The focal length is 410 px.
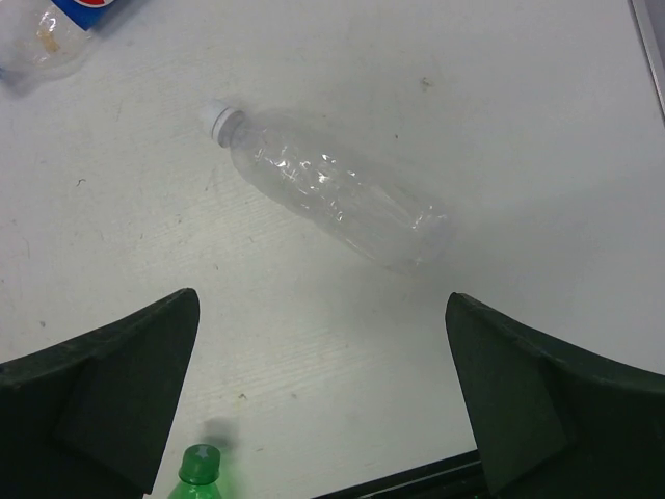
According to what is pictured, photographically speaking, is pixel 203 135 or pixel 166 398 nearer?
pixel 166 398

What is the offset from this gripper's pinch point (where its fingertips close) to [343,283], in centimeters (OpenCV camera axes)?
(1.4, 1.2, 20.5)

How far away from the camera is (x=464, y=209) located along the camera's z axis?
34.9 cm

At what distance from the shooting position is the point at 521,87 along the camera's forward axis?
34.5cm

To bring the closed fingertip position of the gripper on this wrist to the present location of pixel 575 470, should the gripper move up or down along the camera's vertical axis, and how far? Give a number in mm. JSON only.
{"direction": "down", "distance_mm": 22}

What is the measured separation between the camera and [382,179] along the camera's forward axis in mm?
351

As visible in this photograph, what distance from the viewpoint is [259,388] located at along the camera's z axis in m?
0.36

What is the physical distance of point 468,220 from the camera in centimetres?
34.9

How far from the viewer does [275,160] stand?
35.3 cm

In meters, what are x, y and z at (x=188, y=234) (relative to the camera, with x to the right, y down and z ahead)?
(-0.124, -0.012, 0.358)

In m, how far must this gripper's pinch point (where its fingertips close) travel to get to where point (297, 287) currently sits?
0.21

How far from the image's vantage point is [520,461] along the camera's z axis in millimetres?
93

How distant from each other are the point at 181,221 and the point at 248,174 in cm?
7.3

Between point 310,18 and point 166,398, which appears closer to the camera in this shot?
point 166,398

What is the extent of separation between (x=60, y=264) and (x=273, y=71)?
0.26m

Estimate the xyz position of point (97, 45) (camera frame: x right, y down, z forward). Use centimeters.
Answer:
(-20.4, -17.8, 35.5)

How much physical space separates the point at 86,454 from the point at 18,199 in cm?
37.3

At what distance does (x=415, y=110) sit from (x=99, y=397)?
12.82 inches

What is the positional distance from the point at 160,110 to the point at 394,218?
0.22 m

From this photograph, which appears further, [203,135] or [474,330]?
[203,135]

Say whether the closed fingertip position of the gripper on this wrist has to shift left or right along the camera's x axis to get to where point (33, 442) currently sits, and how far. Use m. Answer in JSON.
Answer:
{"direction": "left", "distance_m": 0.045}

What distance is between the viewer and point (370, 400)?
0.36 m

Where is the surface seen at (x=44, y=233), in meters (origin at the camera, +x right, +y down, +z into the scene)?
(-0.255, -0.013, 0.361)

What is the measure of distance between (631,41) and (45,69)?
0.51m

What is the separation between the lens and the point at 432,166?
1.145 ft
